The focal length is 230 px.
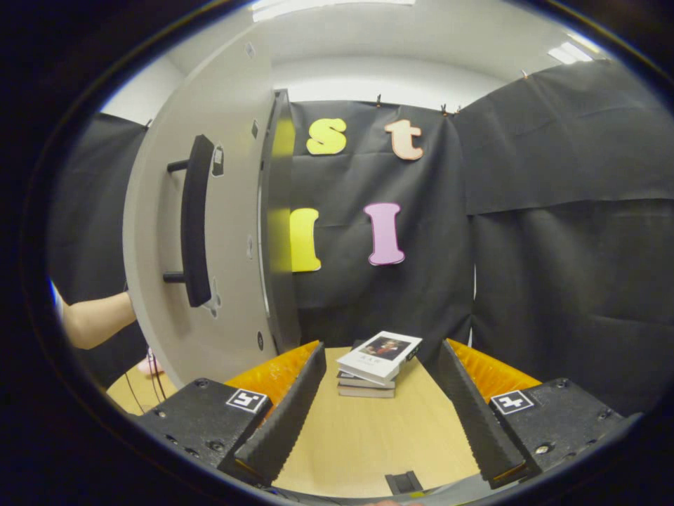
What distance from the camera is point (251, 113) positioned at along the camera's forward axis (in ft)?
1.040

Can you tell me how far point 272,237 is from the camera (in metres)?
0.498

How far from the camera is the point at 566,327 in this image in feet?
1.313

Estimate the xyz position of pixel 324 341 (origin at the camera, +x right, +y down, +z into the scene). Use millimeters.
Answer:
(-71, 431, 913)

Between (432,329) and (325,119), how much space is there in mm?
1266

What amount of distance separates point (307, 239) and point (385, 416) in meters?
0.762

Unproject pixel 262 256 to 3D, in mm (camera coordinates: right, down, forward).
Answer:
(-156, 8, 455)

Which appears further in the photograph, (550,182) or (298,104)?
(298,104)

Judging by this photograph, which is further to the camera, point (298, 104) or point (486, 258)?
point (298, 104)

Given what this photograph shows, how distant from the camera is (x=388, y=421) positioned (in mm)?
408

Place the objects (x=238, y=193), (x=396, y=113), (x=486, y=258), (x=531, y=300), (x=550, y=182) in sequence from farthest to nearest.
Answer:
(x=396, y=113)
(x=486, y=258)
(x=531, y=300)
(x=550, y=182)
(x=238, y=193)

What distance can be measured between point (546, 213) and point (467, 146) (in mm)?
549

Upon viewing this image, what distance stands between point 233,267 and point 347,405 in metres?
0.513

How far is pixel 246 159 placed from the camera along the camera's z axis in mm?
351

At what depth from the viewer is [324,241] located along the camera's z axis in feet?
3.041

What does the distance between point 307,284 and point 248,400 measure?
0.855m

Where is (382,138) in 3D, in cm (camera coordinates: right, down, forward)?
(19.0, -61.8, 92.9)

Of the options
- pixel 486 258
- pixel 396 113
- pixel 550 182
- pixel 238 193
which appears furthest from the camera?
pixel 396 113

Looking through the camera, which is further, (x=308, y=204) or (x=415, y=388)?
(x=308, y=204)

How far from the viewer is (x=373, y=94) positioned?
943 mm

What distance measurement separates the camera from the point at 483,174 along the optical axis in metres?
0.758

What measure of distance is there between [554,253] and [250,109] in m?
0.933

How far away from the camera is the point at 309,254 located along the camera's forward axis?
36.14 inches
